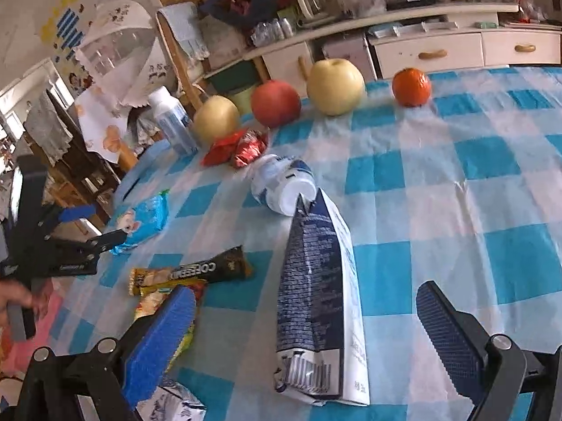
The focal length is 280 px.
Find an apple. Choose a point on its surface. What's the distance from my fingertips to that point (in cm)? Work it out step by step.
Where the fingertips would meet: at (310, 285), depth ≈ 12.9 cm
Apple: at (274, 101), depth ≈ 36.9 cm
Forward = object depth - fingertip depth = 36.9 - 12.9 = 24.0 cm
Right of the fingertips ≈ -4.9 cm
Down from the fingertips ≈ -19.1 cm
Straight-line distance = sqrt(forward^2 + right^2 + down^2) = sqrt(24.0^2 + (-4.9)^2 + (-19.1)^2) = 31.1 cm
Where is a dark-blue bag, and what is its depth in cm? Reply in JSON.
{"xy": [319, 306], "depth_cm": 12.4}
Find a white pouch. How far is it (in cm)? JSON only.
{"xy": [176, 418], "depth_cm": 11.9}
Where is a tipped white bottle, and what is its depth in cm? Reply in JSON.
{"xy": [283, 187], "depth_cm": 23.2}
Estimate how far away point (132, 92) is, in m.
1.055
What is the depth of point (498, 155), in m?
0.211
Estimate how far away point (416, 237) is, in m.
0.190
